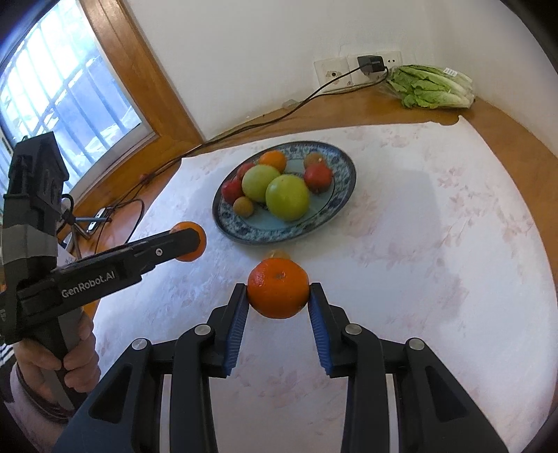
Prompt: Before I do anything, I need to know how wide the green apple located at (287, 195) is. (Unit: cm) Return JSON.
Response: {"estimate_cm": 4.3}

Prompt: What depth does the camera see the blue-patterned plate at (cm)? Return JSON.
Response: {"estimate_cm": 23.0}

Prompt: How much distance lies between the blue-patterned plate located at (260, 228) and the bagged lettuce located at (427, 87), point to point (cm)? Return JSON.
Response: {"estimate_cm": 43.0}

